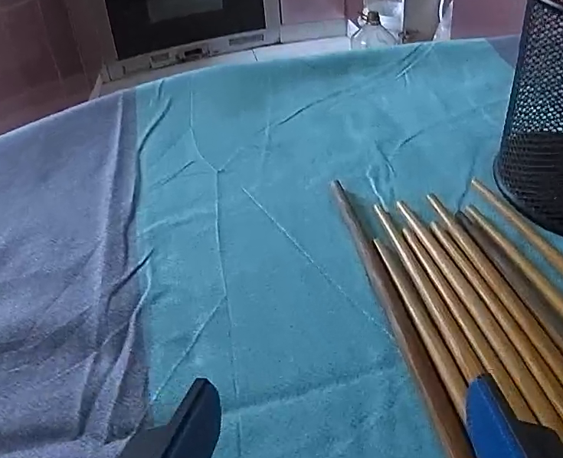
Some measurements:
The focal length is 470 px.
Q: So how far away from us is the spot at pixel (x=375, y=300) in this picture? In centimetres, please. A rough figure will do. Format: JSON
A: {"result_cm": 16}
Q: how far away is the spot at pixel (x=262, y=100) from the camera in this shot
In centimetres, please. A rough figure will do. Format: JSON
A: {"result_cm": 28}
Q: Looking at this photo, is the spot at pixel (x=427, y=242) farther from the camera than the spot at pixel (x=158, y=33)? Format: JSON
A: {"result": false}
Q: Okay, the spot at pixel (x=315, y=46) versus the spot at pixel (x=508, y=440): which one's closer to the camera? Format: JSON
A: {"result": "spot at pixel (x=508, y=440)"}
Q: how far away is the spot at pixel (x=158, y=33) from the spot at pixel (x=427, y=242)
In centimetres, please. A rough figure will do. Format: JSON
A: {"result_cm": 228}
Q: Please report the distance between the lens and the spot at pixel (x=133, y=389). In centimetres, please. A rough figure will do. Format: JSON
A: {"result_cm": 15}
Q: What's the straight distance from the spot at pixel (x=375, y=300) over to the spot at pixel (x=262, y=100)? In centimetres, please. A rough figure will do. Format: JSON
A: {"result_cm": 16}
